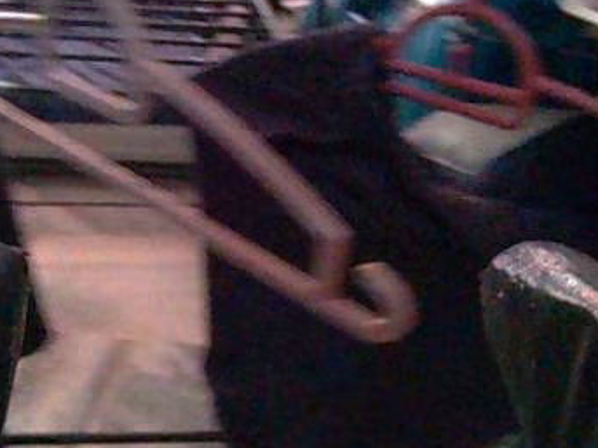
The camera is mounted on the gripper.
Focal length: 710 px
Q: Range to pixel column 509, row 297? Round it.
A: 10 cm.
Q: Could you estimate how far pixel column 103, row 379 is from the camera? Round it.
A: 116 cm.
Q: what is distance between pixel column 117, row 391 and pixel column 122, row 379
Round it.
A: 3 cm.
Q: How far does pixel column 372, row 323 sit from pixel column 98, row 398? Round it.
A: 93 cm.
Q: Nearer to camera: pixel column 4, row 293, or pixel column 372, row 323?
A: Pixel column 4, row 293.
